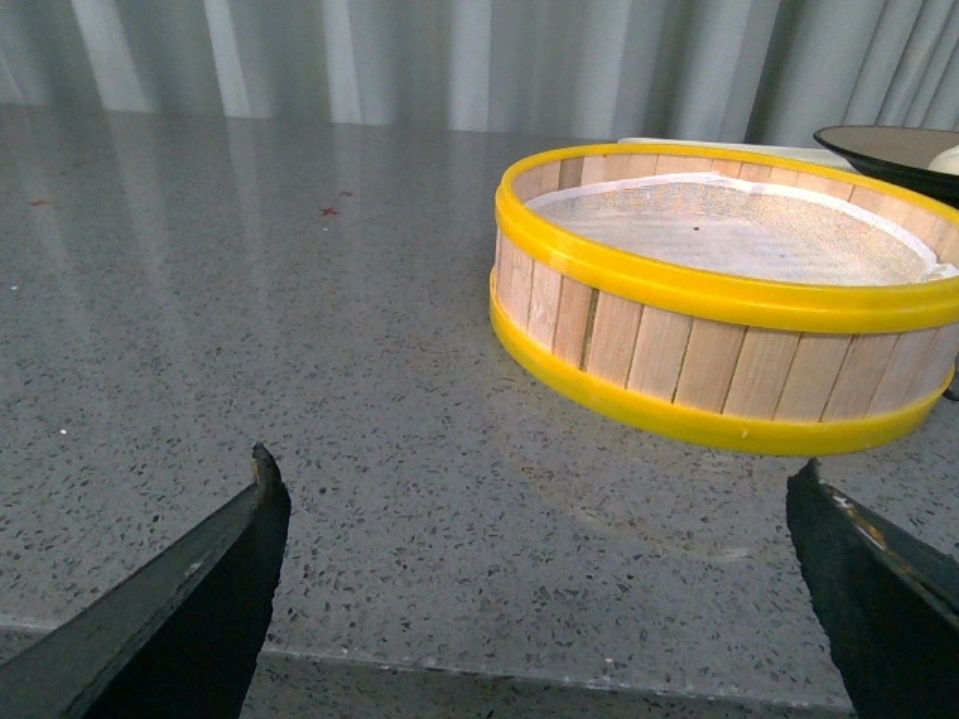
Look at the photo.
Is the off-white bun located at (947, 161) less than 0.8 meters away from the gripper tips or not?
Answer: yes
